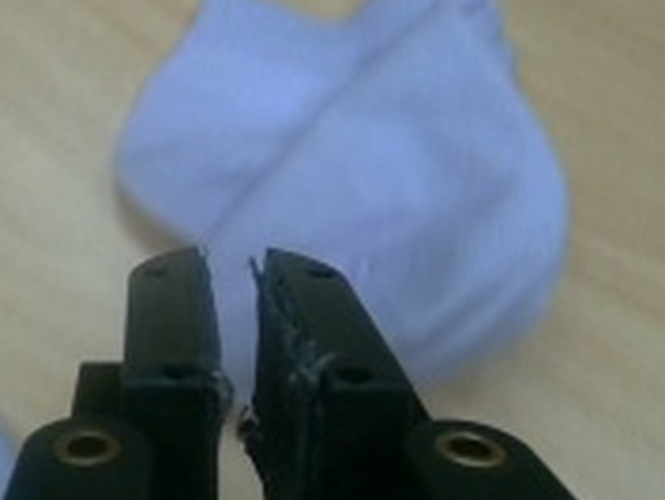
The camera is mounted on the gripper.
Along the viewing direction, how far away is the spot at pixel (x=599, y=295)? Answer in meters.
0.194 meters.
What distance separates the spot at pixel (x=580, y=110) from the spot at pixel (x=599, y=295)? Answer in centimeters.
5.1 centimeters.
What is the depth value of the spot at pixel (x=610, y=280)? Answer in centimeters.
19.6 centimeters.
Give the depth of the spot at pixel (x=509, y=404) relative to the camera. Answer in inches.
7.0 inches.
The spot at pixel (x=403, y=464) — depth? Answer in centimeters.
7.0 centimeters.
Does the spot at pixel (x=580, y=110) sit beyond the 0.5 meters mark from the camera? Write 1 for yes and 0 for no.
0
